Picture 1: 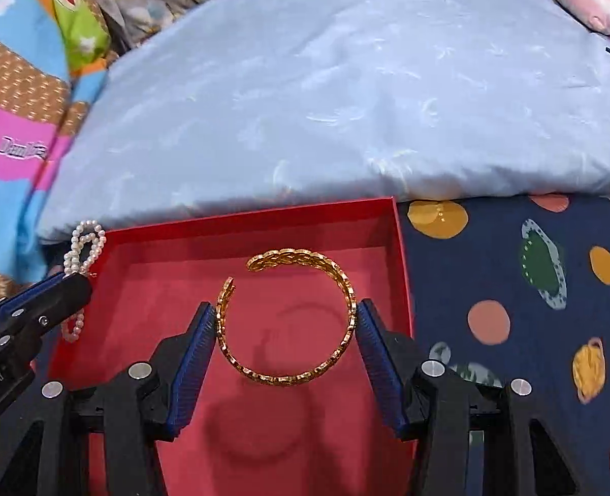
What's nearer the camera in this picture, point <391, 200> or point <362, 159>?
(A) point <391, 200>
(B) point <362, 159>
A
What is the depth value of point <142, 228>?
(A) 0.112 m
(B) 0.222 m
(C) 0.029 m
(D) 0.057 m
B
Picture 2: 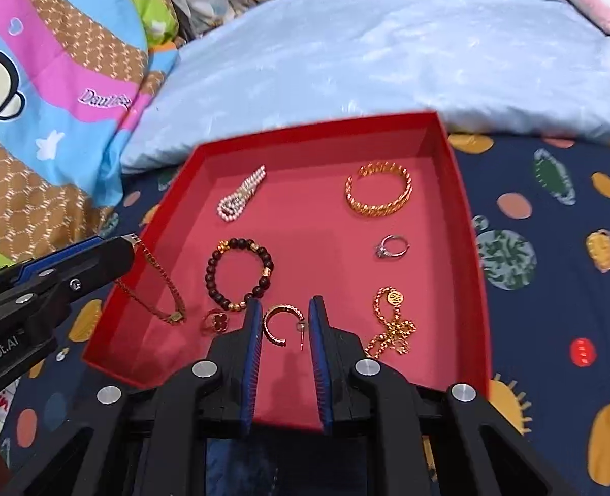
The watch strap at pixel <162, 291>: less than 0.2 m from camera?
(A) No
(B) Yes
A
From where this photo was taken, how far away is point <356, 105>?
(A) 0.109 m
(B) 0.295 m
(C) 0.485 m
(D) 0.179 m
B
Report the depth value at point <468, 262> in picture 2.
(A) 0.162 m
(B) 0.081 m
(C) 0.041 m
A
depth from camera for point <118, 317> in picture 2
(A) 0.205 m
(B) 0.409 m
A
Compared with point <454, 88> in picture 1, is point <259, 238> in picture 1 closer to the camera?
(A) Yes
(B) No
A
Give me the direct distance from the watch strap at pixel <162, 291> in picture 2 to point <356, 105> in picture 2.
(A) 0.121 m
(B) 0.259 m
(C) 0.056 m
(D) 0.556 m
B
